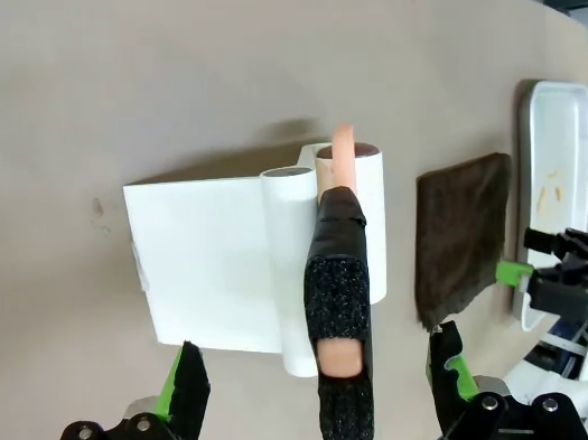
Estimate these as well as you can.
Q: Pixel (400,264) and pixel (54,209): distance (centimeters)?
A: approx. 28.8 cm
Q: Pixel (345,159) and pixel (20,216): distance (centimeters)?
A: approx. 17.5 cm
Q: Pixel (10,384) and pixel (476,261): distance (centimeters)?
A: approx. 44.7 cm
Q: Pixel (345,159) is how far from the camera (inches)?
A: approx. 7.7 in
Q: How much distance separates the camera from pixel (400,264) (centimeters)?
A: approx. 36.4 cm
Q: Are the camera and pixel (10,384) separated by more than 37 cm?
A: no
